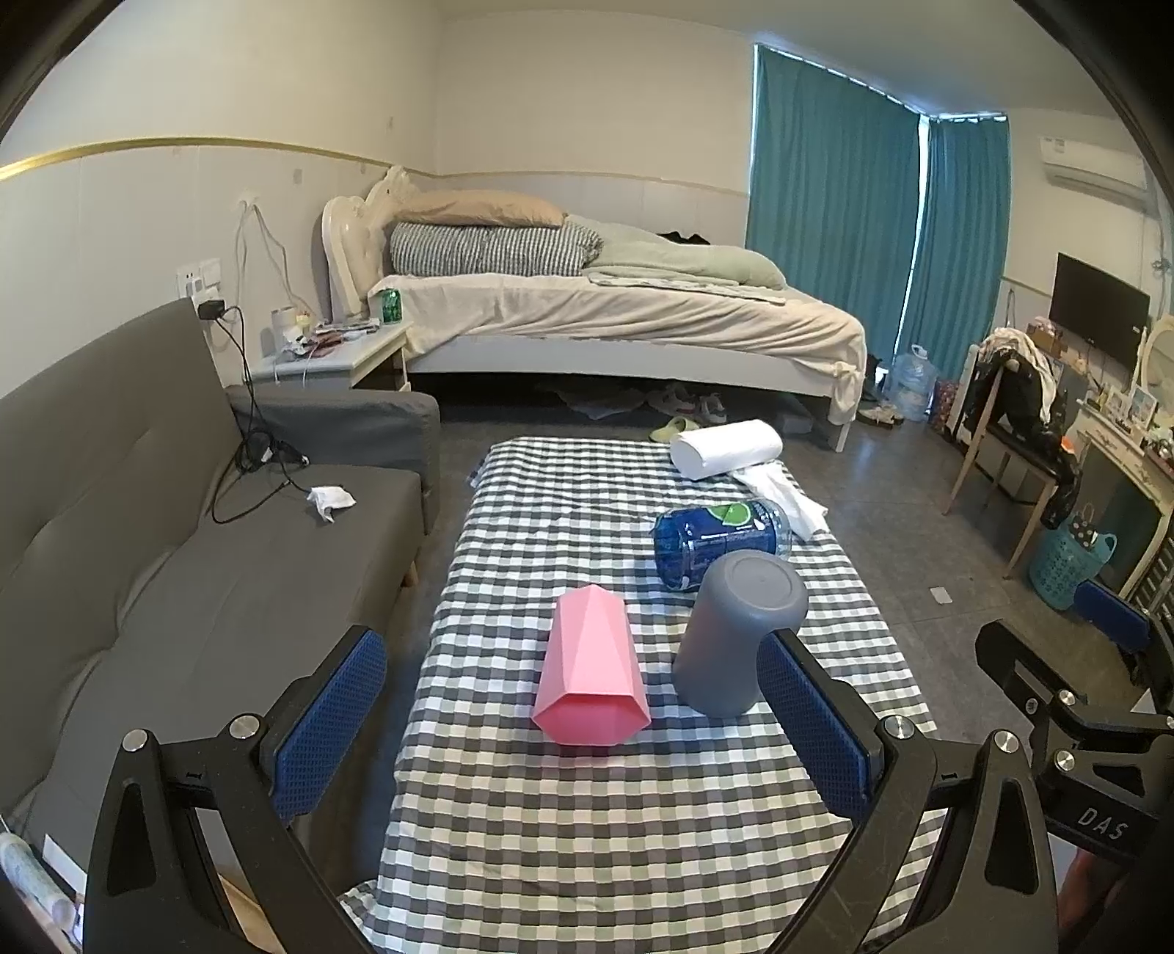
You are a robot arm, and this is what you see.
Give the 3D coordinates of the white paper roll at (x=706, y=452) relative to the camera origin, in millimetres, with the axis convention x right, y down, z forward. -> (157, -58, 504)
